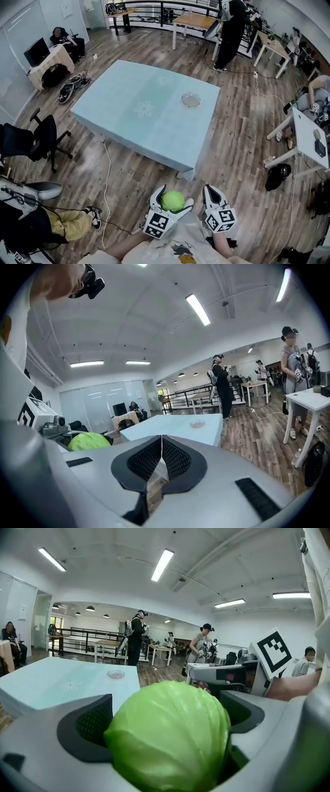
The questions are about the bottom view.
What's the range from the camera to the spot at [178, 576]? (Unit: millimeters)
That's 2415 millimeters.

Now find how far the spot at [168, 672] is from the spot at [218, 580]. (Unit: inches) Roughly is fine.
Roughly 142 inches in a straight line.

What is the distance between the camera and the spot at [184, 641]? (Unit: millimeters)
Maybe 6147 millimeters.

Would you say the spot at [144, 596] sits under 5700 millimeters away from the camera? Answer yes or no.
Yes

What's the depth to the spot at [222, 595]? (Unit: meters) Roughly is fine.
The spot at [222, 595] sits about 2.67 meters away.

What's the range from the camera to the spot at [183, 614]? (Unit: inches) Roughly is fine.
Somewhere near 147 inches.

